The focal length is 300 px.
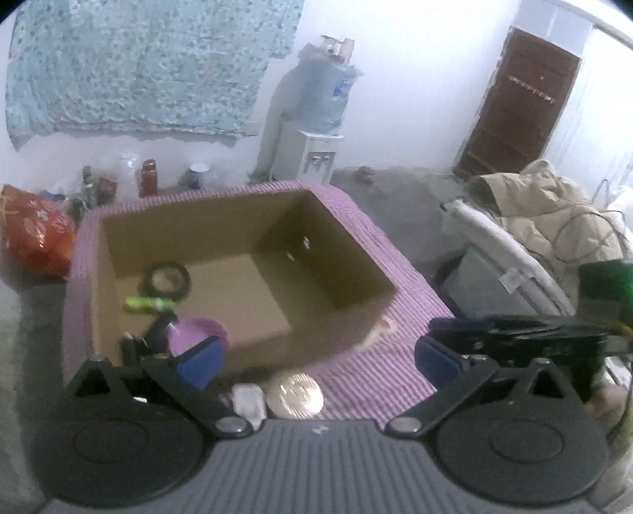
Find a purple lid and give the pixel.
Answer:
(194, 334)

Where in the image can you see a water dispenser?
(317,131)

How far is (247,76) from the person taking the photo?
3.865 ft

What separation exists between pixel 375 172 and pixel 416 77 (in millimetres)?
824

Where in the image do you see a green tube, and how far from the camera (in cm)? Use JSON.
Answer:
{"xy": [148, 303], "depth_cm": 35.3}

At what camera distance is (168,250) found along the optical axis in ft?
1.27

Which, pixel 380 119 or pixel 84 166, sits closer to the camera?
pixel 84 166

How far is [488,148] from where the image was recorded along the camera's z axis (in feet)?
8.46

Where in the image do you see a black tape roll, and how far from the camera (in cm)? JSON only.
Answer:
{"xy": [164, 279], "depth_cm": 39.0}

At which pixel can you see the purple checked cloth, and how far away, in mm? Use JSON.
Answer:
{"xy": [376, 380], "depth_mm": 379}

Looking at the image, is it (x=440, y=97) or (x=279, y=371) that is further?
(x=440, y=97)

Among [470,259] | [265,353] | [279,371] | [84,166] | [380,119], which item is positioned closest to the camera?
[265,353]

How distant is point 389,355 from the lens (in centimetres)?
41.3

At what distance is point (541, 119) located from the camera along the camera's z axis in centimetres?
201.8

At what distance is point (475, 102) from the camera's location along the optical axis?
91.84 inches

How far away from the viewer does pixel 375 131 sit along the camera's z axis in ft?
6.30

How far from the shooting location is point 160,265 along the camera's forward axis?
1.277 ft

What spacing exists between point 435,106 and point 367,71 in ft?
2.89

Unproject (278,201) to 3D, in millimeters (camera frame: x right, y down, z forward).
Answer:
(-63, -103, 435)

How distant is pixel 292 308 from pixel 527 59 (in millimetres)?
3325

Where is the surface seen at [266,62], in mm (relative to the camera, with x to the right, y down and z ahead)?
(-263, -1011, 1168)

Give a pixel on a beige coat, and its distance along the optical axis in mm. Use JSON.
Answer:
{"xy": [554, 222], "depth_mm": 702}

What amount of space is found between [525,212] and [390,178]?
1.51 metres
